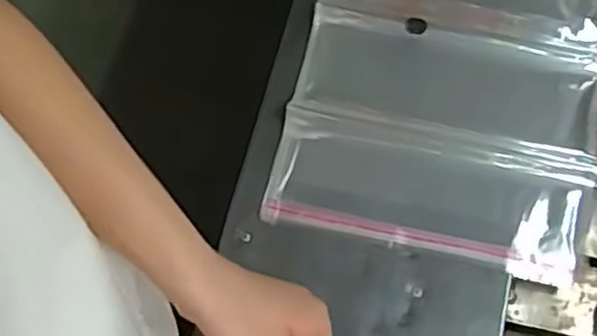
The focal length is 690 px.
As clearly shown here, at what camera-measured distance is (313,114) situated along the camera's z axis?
1.927 feet

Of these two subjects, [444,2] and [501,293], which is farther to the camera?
[444,2]

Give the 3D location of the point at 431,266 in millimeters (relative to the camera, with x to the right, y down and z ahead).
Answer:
(109, 80, 556)

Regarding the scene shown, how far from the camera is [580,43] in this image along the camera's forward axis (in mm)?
588

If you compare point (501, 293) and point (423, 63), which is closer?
point (501, 293)

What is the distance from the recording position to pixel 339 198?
0.58m

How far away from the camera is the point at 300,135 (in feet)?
1.91

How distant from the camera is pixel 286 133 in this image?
22.98 inches

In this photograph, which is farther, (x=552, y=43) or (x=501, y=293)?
(x=552, y=43)

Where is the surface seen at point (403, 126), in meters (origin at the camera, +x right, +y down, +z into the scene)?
(0.089, -0.035, 0.577)

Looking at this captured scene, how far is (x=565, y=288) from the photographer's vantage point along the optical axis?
0.56 m

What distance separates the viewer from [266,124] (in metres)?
0.60

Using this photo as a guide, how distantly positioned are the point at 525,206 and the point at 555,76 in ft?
0.40

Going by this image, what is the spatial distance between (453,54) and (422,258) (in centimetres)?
18.1

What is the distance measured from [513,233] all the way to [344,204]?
0.464 ft

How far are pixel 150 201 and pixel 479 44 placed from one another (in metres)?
0.34

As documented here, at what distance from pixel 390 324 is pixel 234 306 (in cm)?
18.9

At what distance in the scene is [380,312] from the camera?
0.55 m

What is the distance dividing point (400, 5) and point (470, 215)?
0.20 m

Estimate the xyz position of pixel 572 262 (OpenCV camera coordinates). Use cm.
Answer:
(22.0, 7.6, 54.2)

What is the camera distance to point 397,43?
23.90 inches
